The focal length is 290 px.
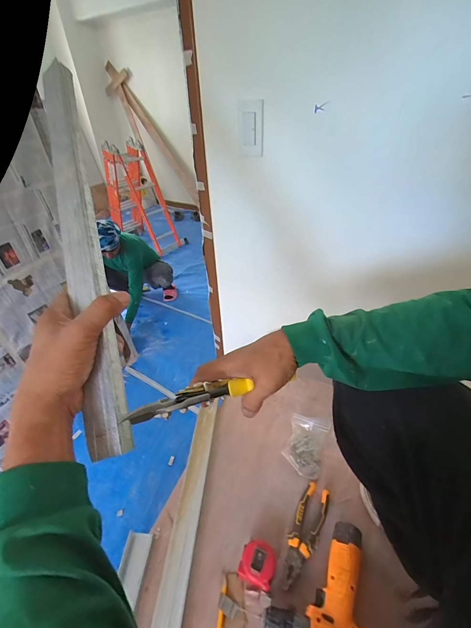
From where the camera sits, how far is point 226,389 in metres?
0.360

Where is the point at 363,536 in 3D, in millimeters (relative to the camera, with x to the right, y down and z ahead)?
(252, 438, 576)

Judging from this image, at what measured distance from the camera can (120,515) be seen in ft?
4.029

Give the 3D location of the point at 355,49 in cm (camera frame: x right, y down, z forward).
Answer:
(17.3, -38.1, 41.5)

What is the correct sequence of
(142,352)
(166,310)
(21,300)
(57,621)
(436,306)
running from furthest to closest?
(166,310)
(142,352)
(21,300)
(436,306)
(57,621)

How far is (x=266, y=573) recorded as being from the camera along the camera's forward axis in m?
0.519

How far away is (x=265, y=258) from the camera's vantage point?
91.7cm

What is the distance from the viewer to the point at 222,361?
39.2 cm

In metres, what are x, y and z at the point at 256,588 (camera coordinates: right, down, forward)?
(0.039, 0.497, 0.528)

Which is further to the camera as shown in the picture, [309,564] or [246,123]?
[246,123]

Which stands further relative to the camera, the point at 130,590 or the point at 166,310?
the point at 166,310

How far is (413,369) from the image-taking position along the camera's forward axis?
36.4 cm

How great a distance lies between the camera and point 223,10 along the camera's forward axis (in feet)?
1.911

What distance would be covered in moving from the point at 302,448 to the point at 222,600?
32.3cm

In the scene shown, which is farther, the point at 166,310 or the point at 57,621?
the point at 166,310

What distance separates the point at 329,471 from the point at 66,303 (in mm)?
661

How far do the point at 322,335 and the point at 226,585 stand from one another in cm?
51.3

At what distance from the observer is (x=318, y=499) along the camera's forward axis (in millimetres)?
635

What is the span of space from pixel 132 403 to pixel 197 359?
0.488m

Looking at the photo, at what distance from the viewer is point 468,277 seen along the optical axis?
722mm

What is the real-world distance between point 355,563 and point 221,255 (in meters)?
0.840

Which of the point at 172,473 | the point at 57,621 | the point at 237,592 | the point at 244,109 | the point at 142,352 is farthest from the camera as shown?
the point at 142,352

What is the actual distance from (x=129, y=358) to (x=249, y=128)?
1604 millimetres
